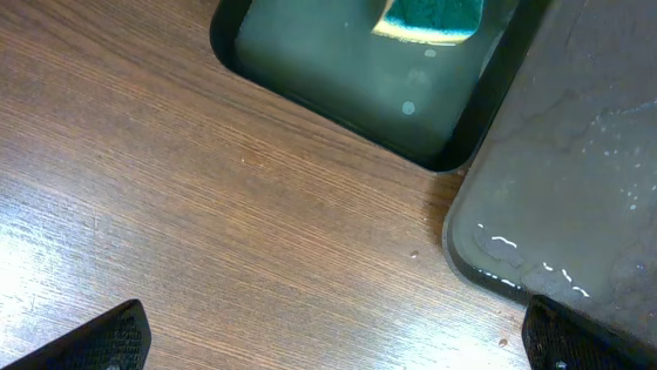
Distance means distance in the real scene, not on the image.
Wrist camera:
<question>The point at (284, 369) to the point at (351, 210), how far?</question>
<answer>about 14.0 cm</answer>
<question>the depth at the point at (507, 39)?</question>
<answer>about 28.3 cm</answer>
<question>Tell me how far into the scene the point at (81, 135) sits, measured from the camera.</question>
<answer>about 27.8 cm</answer>
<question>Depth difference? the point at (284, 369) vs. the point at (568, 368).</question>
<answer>about 23.0 cm</answer>
